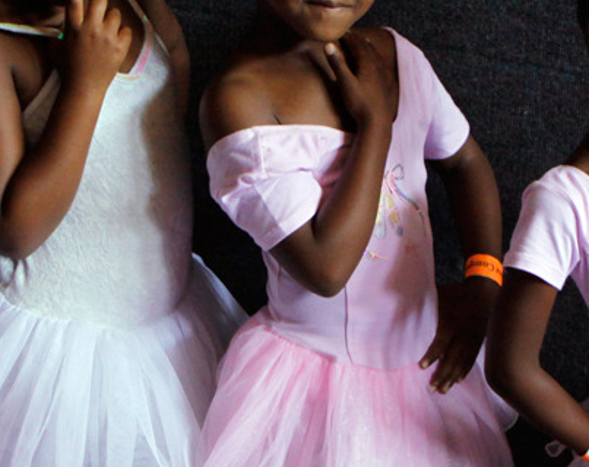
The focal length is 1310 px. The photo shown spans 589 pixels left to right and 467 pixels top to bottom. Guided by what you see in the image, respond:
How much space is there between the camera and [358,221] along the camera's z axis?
156 cm

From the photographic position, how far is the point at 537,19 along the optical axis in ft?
6.07

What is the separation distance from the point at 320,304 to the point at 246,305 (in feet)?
1.52

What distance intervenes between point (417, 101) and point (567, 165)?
229 mm

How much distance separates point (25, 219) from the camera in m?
1.58

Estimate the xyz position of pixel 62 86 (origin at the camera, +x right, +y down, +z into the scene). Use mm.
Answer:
(-282, -178, 1598)

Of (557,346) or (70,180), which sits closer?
(70,180)

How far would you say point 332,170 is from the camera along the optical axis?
1.63m

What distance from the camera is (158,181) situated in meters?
1.74

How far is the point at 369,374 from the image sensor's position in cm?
166

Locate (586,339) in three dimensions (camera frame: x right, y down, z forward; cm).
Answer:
(41, 15, 187)

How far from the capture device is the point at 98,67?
5.22ft

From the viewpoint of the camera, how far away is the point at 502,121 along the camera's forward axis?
1891 millimetres

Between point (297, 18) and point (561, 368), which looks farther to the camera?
point (561, 368)

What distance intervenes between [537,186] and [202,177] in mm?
681

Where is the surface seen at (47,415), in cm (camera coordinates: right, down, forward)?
(-31, 23, 161)

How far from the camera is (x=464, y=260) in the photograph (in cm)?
186

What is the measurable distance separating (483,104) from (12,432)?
31.7 inches

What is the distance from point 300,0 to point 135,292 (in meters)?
0.44

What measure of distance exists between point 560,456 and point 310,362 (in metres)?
0.48
